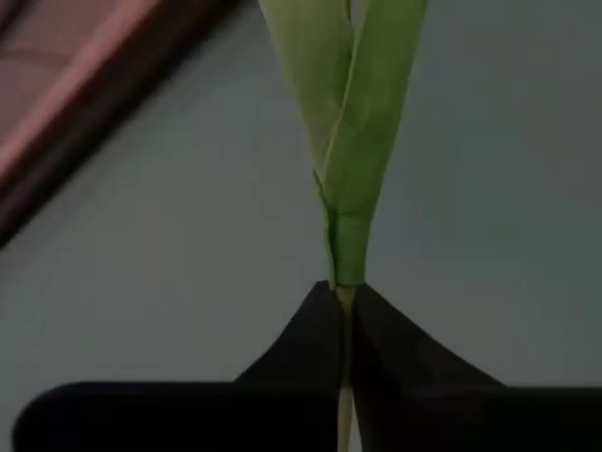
Which is nearest the camera out of the thin green stem at 341,293 and pixel 241,207?
Answer:
the thin green stem at 341,293
Which is nearest the camera out of pixel 35,152 and pixel 587,205?
Answer:
pixel 587,205
Which is nearest the camera out of pixel 508,28 and pixel 148,216?
Answer:
pixel 508,28
Which is nearest the camera out of pixel 8,237 and pixel 410,411?
Answer:
pixel 410,411
I'd like to know the distance between the thin green stem at 341,293 and pixel 148,216. Answer in inches.
Answer:
5 inches
